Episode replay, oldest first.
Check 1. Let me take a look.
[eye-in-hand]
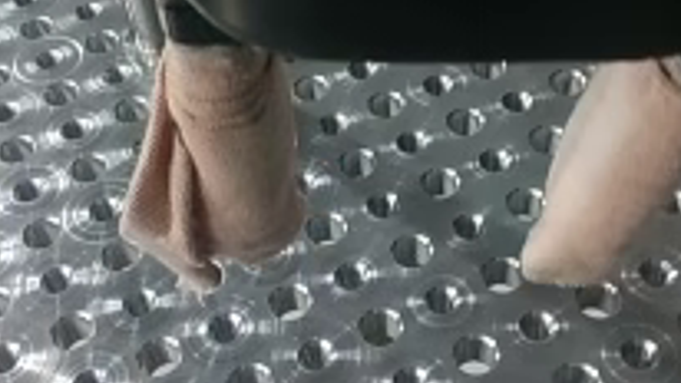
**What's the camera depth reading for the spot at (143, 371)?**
20.3 cm

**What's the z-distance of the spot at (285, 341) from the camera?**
20.4 cm

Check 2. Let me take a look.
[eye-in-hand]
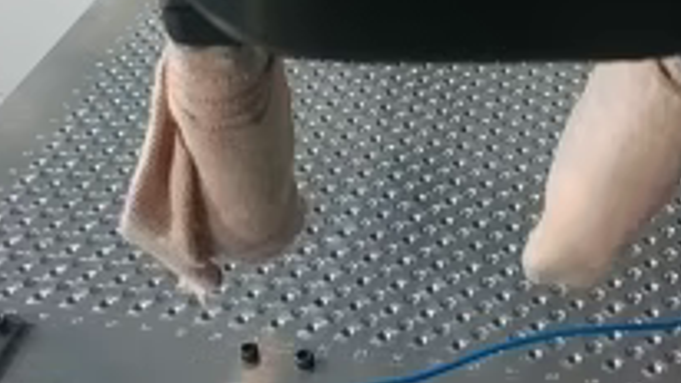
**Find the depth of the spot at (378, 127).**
69.8 cm

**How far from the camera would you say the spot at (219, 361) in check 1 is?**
20.3 cm

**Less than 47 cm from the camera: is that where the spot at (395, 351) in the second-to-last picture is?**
yes

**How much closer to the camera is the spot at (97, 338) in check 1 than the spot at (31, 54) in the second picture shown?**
172.5 cm

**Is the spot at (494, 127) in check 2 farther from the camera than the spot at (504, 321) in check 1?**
yes

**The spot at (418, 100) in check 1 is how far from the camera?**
24.4 cm

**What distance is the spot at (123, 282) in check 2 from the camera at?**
58.6 cm

